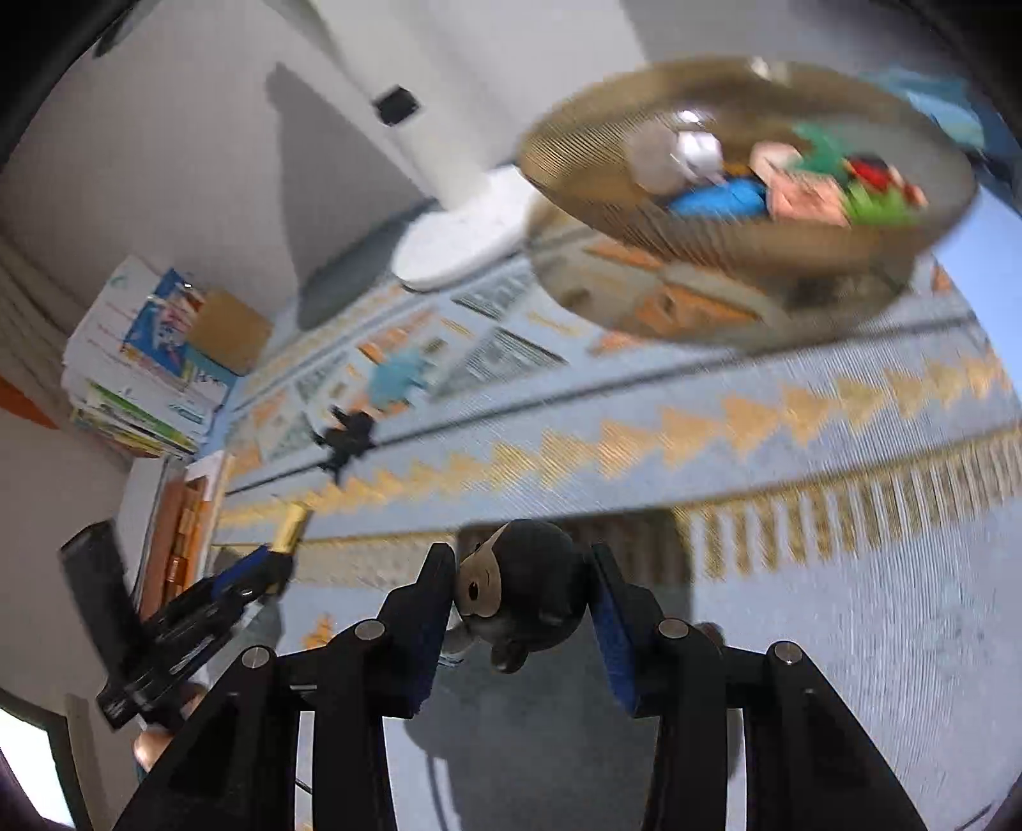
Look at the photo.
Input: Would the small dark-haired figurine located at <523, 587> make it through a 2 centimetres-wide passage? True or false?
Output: false
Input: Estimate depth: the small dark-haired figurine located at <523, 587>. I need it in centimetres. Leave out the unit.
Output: 9.3
